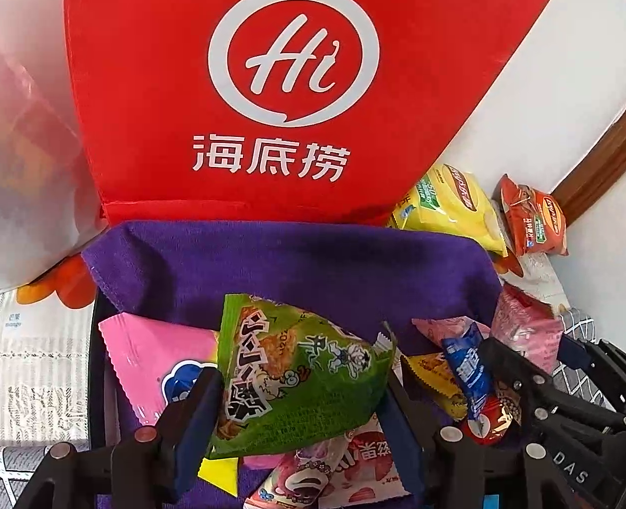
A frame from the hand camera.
Looking at this photo, is the spot at [106, 263] farther from the camera than the spot at [364, 299]? (Y/N) N
How much is the distance from the spot at [263, 158] to the spot at [353, 491]? 0.201 m
Need depth of the spot at [92, 196] from the camera. 0.192 m
Depth reading at the spot at [353, 491]? 0.134 m
